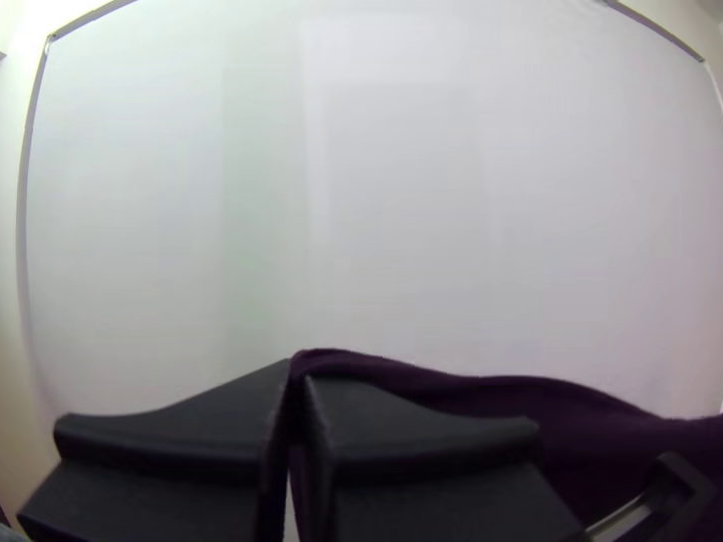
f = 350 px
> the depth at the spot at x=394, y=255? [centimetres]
52.1 centimetres from the camera.
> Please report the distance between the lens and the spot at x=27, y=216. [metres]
0.479 metres or so.
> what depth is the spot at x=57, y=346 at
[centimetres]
Depth: 48.9 centimetres.
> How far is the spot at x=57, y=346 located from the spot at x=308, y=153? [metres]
Best guess: 0.630 metres.
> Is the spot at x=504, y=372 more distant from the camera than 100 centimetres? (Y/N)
N
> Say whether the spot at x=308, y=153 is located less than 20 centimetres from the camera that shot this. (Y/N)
N
